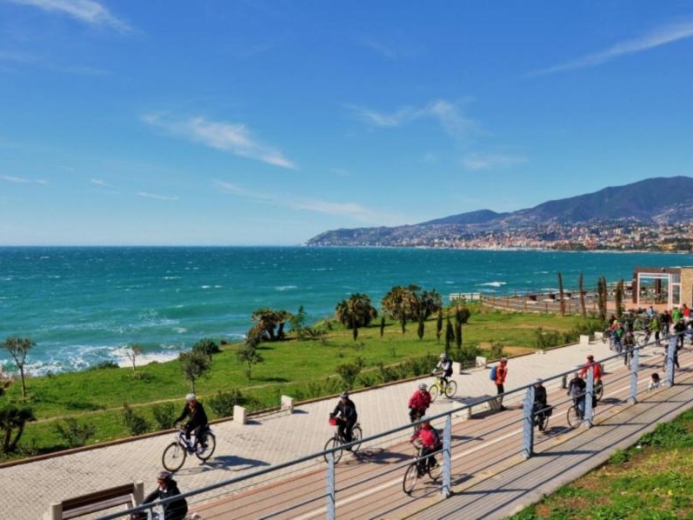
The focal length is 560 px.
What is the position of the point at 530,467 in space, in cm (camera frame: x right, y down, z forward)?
(318, 358, 977)

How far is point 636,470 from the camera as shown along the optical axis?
915 cm

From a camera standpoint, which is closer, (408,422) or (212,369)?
(408,422)

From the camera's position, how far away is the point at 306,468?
11.6 meters

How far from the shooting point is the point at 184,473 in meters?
12.2

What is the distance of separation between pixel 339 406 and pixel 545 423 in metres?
4.76

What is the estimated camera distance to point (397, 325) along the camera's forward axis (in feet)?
161

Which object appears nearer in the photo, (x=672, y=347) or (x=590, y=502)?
(x=590, y=502)

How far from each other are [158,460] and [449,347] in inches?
886

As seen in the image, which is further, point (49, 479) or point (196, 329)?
point (196, 329)

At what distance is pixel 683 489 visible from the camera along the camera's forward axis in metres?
7.80

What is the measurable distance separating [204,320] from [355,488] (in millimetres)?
54080

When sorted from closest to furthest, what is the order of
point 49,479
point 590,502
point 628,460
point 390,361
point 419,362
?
point 590,502 → point 628,460 → point 49,479 → point 419,362 → point 390,361

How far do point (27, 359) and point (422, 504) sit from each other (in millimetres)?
40844

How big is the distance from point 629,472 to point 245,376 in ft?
71.2

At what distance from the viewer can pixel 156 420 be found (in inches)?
715

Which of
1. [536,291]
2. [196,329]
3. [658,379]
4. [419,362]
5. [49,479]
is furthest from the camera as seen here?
[536,291]

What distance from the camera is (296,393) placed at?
72.8ft

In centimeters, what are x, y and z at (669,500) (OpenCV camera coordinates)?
(424, 317, 750)

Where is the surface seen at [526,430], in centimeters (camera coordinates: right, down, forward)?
(328, 311, 1033)

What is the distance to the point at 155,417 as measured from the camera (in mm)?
18493

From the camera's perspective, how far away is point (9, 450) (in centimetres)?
1537

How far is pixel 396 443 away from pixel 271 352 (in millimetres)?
24617
